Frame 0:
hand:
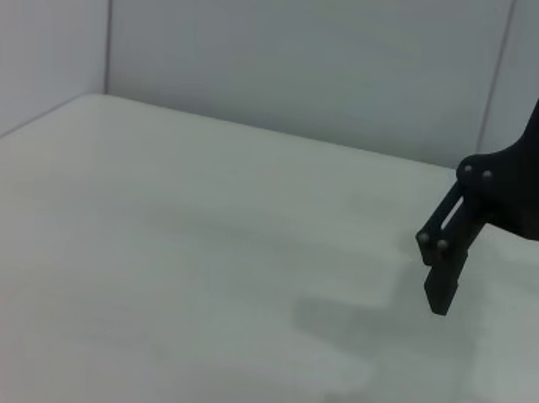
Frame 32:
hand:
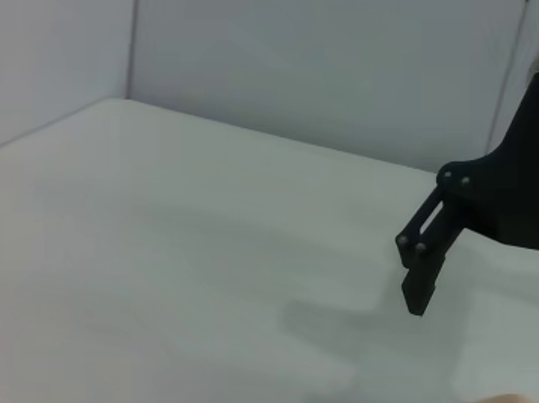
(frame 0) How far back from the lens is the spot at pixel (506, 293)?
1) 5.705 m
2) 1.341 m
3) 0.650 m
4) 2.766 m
3)

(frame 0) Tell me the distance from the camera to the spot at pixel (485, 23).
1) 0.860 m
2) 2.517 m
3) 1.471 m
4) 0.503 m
1)

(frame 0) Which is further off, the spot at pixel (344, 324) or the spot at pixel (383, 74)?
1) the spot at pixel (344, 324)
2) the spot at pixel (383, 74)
2)

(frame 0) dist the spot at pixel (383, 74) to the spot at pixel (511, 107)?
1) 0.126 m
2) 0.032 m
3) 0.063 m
1)

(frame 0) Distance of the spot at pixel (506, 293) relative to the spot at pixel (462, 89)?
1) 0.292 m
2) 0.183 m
1)

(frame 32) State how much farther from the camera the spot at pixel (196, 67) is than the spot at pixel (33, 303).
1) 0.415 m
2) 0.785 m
1)

